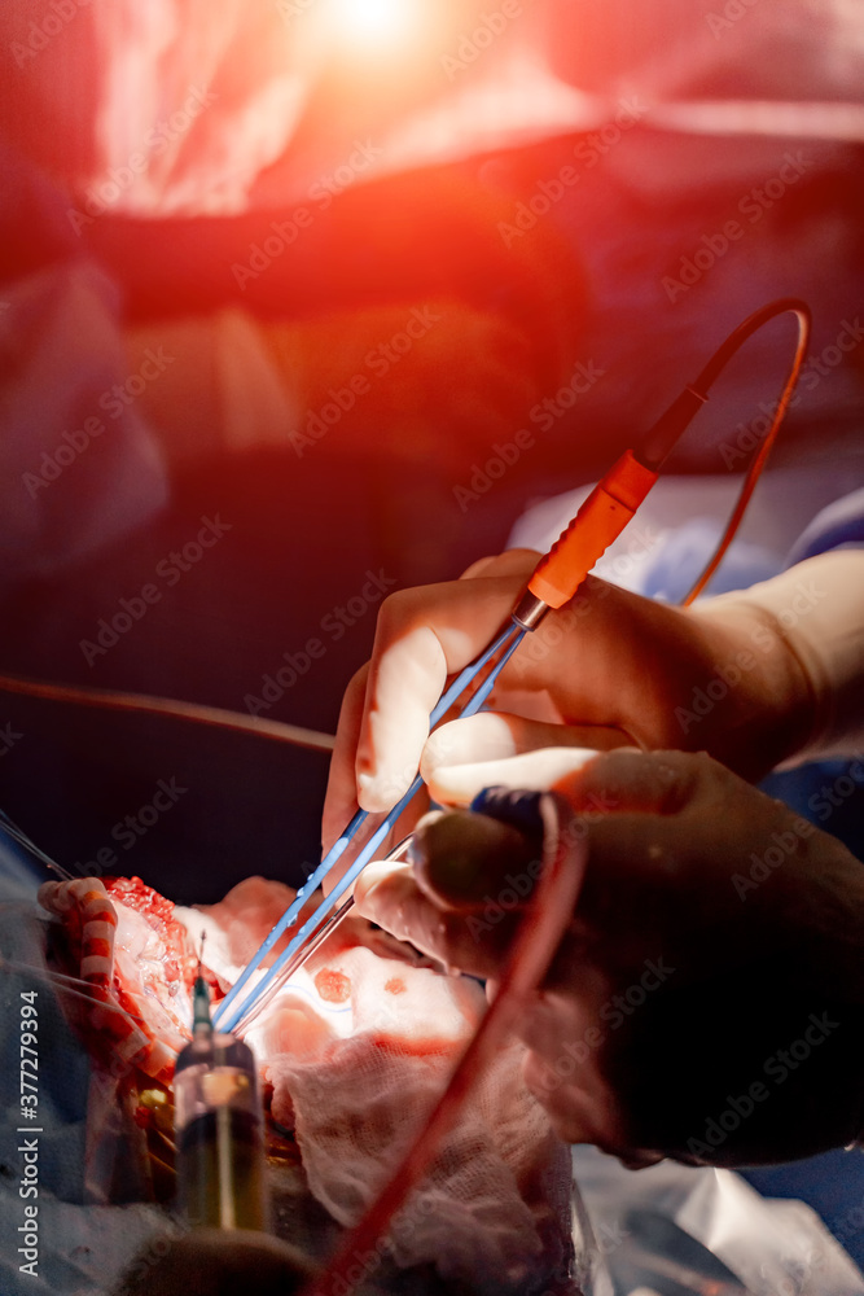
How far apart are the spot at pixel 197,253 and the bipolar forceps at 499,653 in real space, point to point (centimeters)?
approx. 16.4 centimeters
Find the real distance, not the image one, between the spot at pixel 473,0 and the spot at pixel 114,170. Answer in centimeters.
approx. 12.4 centimeters
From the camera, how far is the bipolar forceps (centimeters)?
approx. 37.1 centimeters
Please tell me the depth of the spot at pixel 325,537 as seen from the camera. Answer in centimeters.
approx. 42.4 centimeters
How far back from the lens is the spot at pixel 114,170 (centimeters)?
approx. 39.5 centimeters
